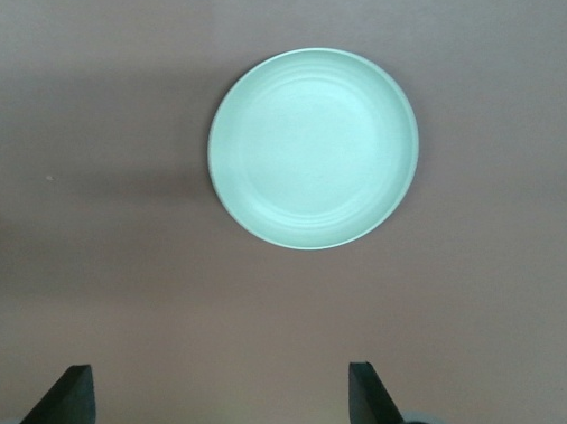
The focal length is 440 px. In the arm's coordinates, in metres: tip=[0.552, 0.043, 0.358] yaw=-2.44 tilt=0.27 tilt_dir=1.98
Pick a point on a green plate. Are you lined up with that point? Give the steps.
Green plate: pixel (313, 143)
Spot straight below the gripper: (262, 153)
Gap right in the picture: about 0.057 m
Gap up in the picture: about 0.010 m
Picture right, in the arm's axes = (cos(yaw), sin(yaw)) = (cos(-2.44), sin(-2.44)) = (-0.764, -0.645)
Picture up, in the arm's axes = (-sin(yaw), cos(yaw)) = (0.645, -0.764)
Move = gap right * picture right + gap up * picture up = 0.057 * (-0.764, -0.645) + 0.010 * (0.645, -0.764) = (-0.037, -0.044) m
Goal = tip + move = (0.552, 0.043) + (-0.037, -0.044) = (0.515, -0.001) m
Length of the move = sqrt((-0.037)^2 + (-0.044)^2) = 0.057 m
Lined up (within 0.02 m)? 0.057 >= 0.02, so no
